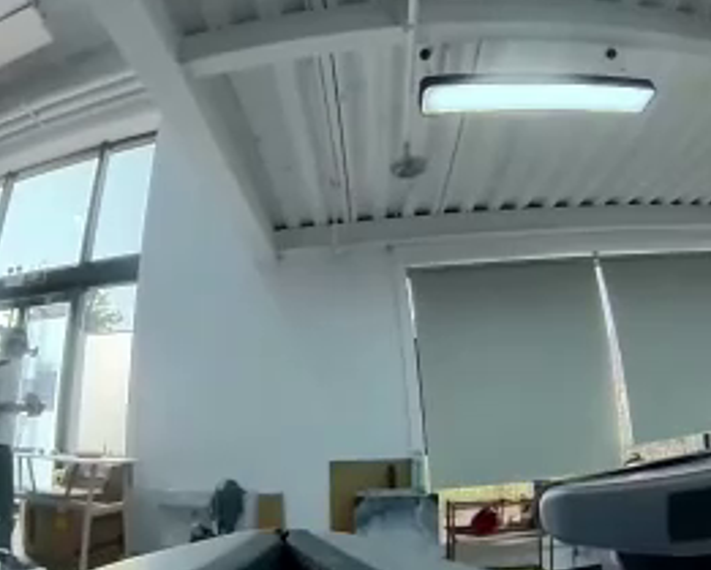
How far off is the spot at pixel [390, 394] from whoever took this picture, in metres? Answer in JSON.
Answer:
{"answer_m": 3.352}
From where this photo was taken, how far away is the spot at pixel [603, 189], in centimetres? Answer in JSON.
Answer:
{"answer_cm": 355.4}
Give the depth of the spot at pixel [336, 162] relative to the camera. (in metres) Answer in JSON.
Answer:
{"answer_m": 2.974}
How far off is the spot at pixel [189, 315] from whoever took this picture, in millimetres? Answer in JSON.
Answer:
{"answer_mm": 3534}
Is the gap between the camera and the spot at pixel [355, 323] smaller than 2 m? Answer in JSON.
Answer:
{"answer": false}
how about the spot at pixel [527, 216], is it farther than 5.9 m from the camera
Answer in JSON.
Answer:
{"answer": false}
